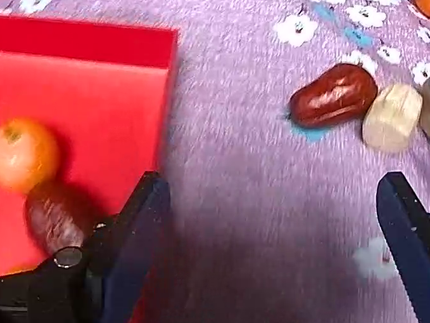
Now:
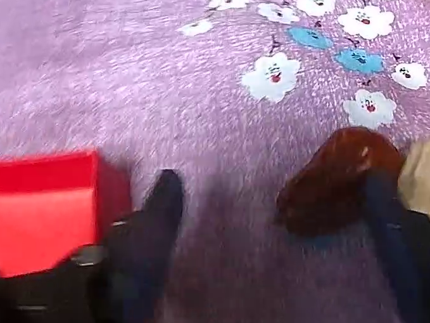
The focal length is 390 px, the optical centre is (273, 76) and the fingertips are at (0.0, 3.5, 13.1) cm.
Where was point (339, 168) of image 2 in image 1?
[335, 87]
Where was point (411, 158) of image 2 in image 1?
[384, 91]
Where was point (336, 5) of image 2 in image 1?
[347, 0]
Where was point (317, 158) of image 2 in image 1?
[320, 80]
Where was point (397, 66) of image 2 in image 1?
[381, 47]
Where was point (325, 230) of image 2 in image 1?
[318, 128]
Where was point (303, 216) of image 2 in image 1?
[303, 117]
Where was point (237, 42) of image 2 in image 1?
[276, 1]
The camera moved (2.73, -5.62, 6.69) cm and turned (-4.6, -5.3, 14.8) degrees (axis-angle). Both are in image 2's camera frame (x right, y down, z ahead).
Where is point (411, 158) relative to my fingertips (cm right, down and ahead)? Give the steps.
Same point in image 1: (384, 91)
Lens distortion: large, but it has little effect on this depth
With the camera's turn undone = (384, 91) rotated by (4.6, 5.3, -14.8) degrees = (420, 25)
Parallax in y = 25 − 158 = -133 px
Pixels from centre = 25 − 76 = -51 px
Depth = (focal length × move down − pixels from centre × move ahead) ÷ parallax = (390 × (-5.62) − (-51) × 6.69) ÷ (-133) = (-2191.8 − (-341.19)) ÷ (-133) = -1850.61 ÷ (-133) = 13.9 cm
Right of the camera ≈ 5.2 cm
Down from the camera ≈ 3.1 cm
From the fingertips = (right, down, depth) − fingertips = (5.2, 3.1, 13.9) − (0.0, 3.5, 13.1) = (5.2, -0.4, 0.8) cm
Between the fingers? no
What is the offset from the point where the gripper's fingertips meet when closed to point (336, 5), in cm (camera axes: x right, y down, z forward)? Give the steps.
Same point in image 1: (347, 0)
Lens distortion: small
With the camera's turn undone = (347, 0) rotated by (4.6, 5.3, -14.8) degrees = (360, -57)
Parallax in y = -57 − 5 = -62 px
Pixels from centre = -57 − 76 = -133 px
Depth = (focal length × move down − pixels from centre × move ahead) ÷ parallax = (390 × (-5.62) − (-133) × 6.69) ÷ (-62) = (-2191.8 − (-889.77)) ÷ (-62) = -1302.03 ÷ (-62) = 21.0 cm
Right of the camera = (x − centre x) × depth ÷ focal length = (336 − 273) × 21.0 ÷ 390 = 3.4 cm
Down from the camera = (y − centre y) × depth ÷ focal length = (5 − 76) × 21.0 ÷ 390 = -3.8 cm
From the fingertips = (right, down, depth) − fingertips = (3.4, -3.8, 21.0) − (0.0, 3.5, 13.1) = (3.4, -7.3, 7.9) cm
Between the fingers? no
